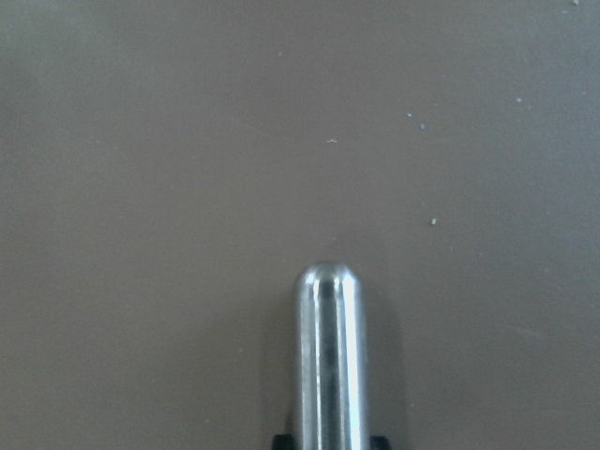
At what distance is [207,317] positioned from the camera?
6.88 inches

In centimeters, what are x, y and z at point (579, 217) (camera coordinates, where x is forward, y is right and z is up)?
(18.2, 11.7, 0.4)

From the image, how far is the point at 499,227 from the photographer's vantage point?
18.1cm

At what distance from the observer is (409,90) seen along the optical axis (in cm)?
19.0

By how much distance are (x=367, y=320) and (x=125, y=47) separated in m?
0.16

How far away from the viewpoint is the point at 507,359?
0.567 ft

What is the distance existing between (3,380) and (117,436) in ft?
0.17

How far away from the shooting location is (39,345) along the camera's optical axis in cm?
17.3

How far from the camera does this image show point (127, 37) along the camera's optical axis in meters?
0.19

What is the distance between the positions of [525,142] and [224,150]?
0.13 meters

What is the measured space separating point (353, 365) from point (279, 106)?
0.11m

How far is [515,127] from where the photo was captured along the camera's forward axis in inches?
7.39

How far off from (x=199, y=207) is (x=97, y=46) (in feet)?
0.29

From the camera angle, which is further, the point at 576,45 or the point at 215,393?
the point at 576,45

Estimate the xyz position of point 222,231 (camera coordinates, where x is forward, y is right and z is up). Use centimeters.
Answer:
(18.1, -3.2, -0.1)

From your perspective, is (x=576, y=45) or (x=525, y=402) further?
(x=576, y=45)

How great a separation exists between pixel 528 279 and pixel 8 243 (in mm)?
214

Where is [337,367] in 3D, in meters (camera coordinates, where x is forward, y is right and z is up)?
(0.156, 0.013, -0.050)

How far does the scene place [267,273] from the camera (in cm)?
17.8

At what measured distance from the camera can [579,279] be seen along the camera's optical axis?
0.18 metres
